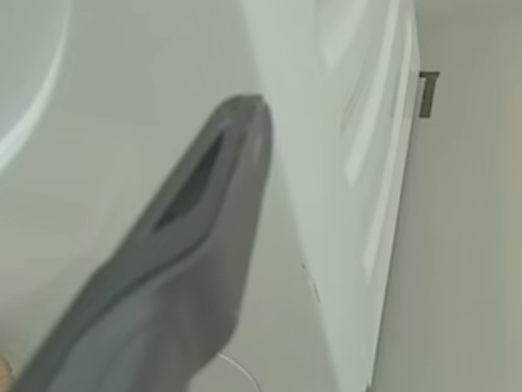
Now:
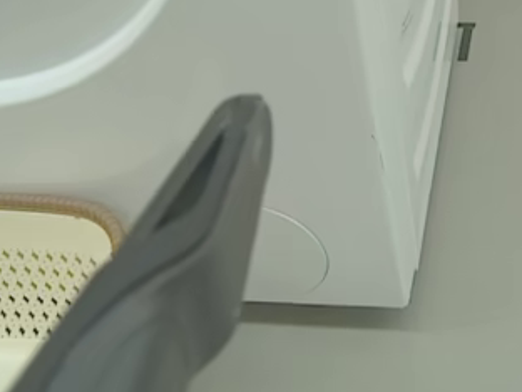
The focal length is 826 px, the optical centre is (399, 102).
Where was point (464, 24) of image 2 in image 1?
[426, 73]
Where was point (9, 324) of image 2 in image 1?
out of view
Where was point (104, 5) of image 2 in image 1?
out of view
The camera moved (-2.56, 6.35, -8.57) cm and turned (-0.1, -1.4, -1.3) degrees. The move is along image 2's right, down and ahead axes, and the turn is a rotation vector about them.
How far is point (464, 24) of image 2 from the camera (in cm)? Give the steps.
Match in image 1: (426, 73)
Lens distortion: small
Corrected for the turn = (426, 73) rotated by (0.1, 1.4, 1.3) degrees = (447, 72)
Disparity in y = 72 - 24 = 48 px
Pixels from centre = 72 - 102 = -30 px
Depth = (focal length × move down - pixels from centre × move ahead) / disparity = (826 × 6.35 - (-30) × (-8.57)) / 48 = (5245.1 - 257.1) / 48 = 4988 / 48 = 103.9 cm
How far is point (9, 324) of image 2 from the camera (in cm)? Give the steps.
Match in image 1: out of view, so can't triangulate
Estimated depth ≈ 65.8 cm
